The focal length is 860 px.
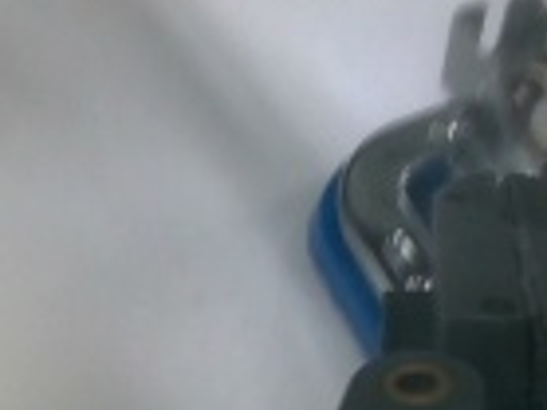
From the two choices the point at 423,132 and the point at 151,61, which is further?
the point at 151,61

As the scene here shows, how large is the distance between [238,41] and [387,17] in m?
0.03

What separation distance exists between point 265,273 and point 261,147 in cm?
2.6

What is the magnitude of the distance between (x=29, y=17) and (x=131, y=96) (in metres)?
0.03

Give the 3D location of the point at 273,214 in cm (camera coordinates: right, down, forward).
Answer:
(0.1, 0.2, 14.3)

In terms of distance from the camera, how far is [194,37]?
16.8cm

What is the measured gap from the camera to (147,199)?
0.15 m

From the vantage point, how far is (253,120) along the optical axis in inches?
6.11

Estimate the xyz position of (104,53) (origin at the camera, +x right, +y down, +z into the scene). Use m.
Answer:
(-0.031, -0.028, 0.167)

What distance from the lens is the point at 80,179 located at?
15.0 centimetres

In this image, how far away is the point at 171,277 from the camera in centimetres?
13.7

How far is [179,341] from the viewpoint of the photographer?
0.429 feet

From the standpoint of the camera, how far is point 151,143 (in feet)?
0.50

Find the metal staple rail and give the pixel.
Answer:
(545, 104)

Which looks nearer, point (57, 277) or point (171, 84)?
point (57, 277)

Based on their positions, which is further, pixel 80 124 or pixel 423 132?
pixel 80 124

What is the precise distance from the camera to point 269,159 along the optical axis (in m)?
0.15
